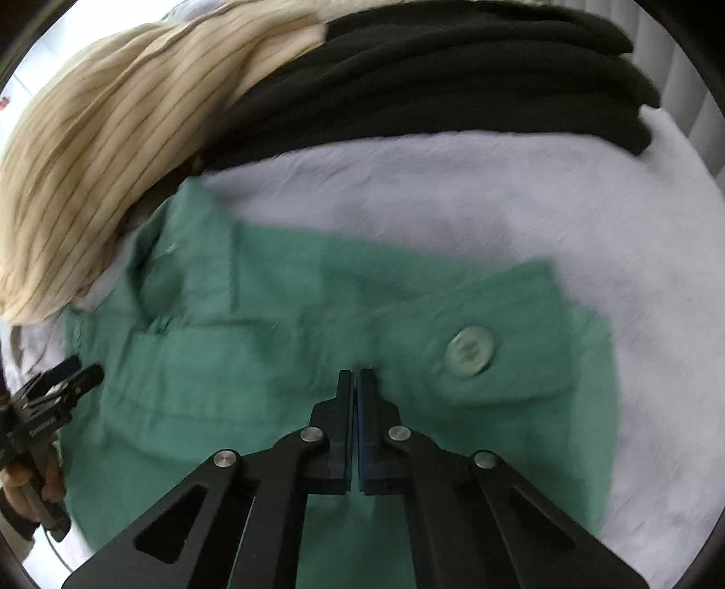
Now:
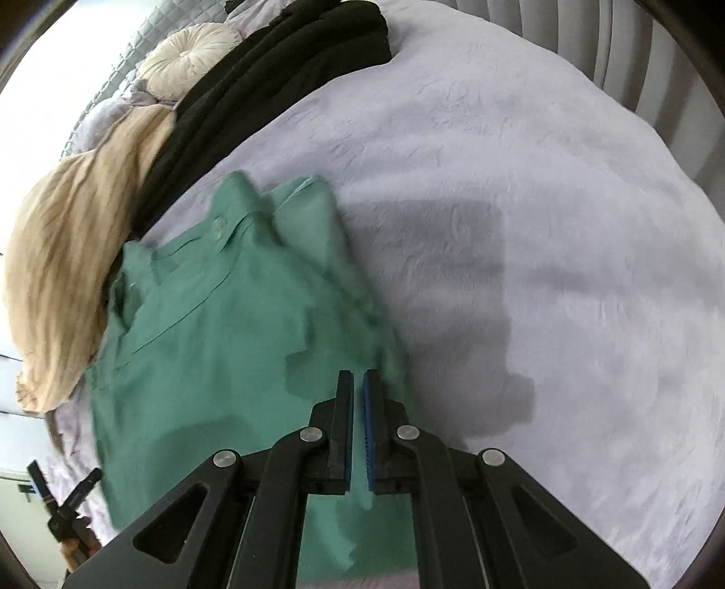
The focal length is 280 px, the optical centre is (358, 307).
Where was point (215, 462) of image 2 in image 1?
on the gripper
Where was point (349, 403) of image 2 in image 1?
on the gripper
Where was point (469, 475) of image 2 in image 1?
on the gripper
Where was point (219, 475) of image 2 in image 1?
on the gripper
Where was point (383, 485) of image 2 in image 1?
on the gripper
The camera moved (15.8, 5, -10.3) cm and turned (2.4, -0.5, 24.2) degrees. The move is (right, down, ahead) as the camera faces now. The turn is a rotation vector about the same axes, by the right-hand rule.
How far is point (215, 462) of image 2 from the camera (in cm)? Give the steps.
Match in image 1: it moves with the camera, so can't triangulate
Estimated depth ≈ 6.1 cm
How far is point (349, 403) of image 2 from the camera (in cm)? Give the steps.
Match in image 1: it moves with the camera, so can't triangulate
Estimated depth ≈ 9.5 cm
